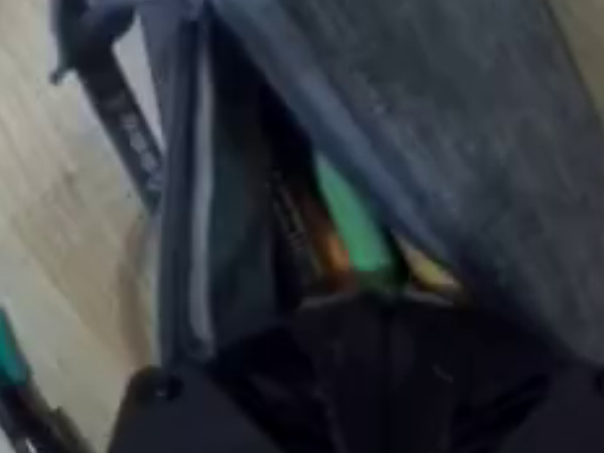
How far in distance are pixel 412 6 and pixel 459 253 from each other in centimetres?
5.0

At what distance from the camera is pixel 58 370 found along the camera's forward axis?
0.285 metres

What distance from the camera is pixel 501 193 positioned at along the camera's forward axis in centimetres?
18.6

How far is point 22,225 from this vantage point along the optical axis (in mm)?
278

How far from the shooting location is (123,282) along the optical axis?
27.5 cm

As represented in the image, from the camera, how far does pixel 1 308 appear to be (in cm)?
28.5

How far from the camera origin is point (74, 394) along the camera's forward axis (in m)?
0.286

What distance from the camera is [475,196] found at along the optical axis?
0.184 metres

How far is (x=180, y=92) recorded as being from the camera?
18.2cm

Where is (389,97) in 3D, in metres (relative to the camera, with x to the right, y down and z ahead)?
(0.017, -0.025, 0.181)

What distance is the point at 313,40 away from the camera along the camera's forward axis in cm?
17.8

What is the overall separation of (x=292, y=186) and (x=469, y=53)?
0.147ft

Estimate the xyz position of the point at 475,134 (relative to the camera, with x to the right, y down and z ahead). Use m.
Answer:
(0.034, -0.018, 0.187)

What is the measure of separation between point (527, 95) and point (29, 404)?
17.3 centimetres

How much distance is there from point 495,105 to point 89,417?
0.161 m

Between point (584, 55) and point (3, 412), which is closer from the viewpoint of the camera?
point (584, 55)

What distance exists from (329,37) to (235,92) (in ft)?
0.069

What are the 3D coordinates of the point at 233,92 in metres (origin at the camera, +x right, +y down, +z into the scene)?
(-0.013, -0.026, 0.185)
